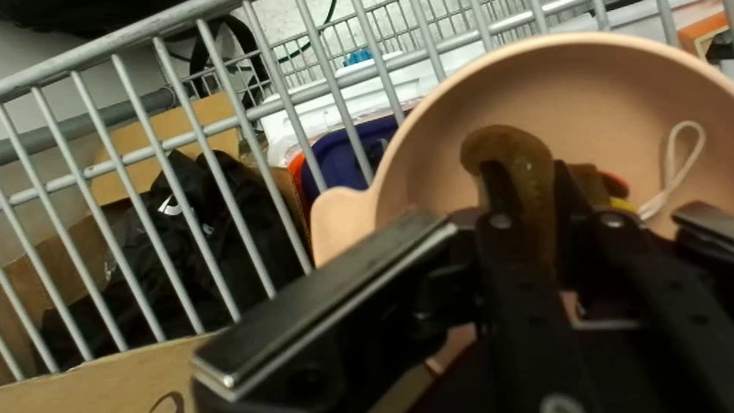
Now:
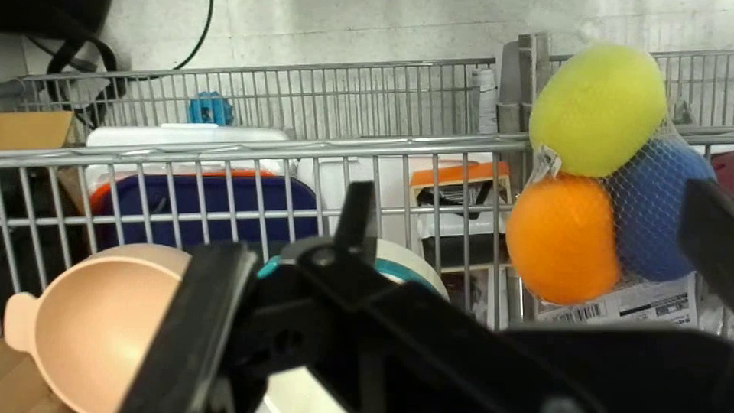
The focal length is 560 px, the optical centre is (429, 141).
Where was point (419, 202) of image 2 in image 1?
[710, 60]
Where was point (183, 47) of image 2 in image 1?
[319, 8]
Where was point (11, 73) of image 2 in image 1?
[157, 85]
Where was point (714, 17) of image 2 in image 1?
out of view
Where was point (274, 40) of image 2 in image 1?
out of view
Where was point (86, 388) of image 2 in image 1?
hidden
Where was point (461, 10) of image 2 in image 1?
out of view
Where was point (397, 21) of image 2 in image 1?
out of view
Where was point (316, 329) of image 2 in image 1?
on the gripper
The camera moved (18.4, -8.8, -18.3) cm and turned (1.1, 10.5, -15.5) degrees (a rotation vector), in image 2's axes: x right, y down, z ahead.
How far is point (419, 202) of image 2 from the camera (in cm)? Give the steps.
Match in image 1: (710, 60)
Lens distortion: small
Without the rotation = (710, 60) rotated by (-1.1, -10.5, 15.5) degrees = (601, 135)
Shift in x = 601 − 419 = 182 px
Pixels from centre = 601 − 429 = 172 px
Depth = (focal length × move right − pixels from centre × move ahead) ÷ shift = (560 × 18.4 − 172 × (-18.3)) ÷ 182 = (10304 − (-3147.6)) ÷ 182 = 13451.6 ÷ 182 = 73.9 cm
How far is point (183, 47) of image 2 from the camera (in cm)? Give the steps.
Match in image 1: (319, 8)
Lens distortion: small
Without the rotation = (319, 8) rotated by (-1.1, -10.5, 15.5) degrees = (250, -27)
Shift in y = -27 − 47 = -74 px
Pixels from centre = -27 − 141 = -168 px
Depth = (focal length × move down − pixels from centre × move ahead) ÷ shift = (560 × (-8.8) − (-168) × (-18.3)) ÷ (-74) = (-4928 − 3074.4) ÷ (-74) = -8002.4 ÷ (-74) = 108.1 cm
